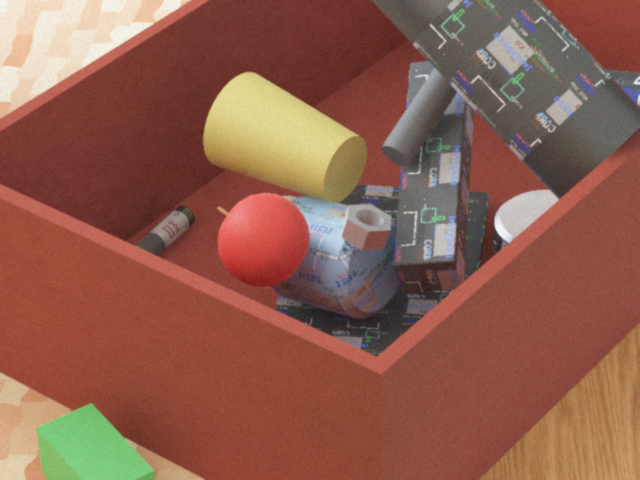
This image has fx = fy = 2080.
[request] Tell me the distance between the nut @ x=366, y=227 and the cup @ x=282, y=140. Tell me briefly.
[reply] 0.1 m
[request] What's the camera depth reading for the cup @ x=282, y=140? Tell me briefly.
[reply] It's roughly 1.5 m from the lens.
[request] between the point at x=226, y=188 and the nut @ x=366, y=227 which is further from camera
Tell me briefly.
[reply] That would be the point at x=226, y=188.
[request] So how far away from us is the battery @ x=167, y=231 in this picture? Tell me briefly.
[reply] Its depth is about 1.7 m.
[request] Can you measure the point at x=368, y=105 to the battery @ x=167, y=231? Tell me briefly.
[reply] Roughly 0.3 m.
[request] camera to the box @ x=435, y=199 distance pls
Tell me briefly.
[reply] Depth: 1.5 m.
